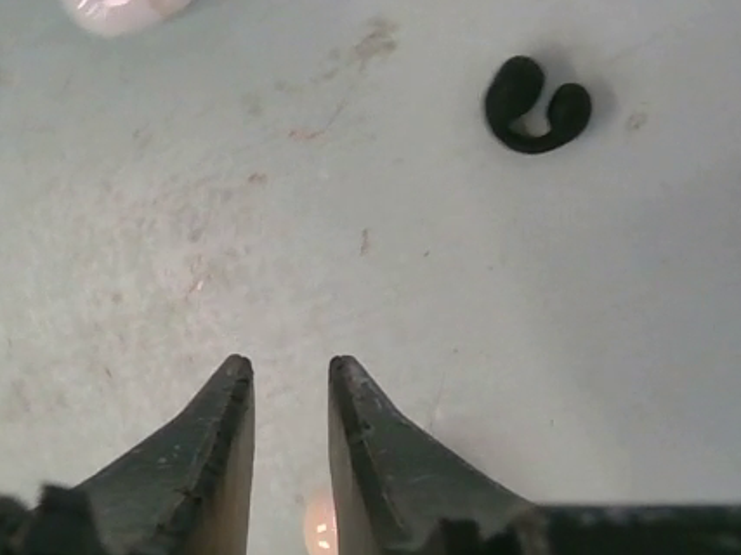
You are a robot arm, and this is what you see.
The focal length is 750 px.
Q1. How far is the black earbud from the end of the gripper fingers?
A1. 10 cm

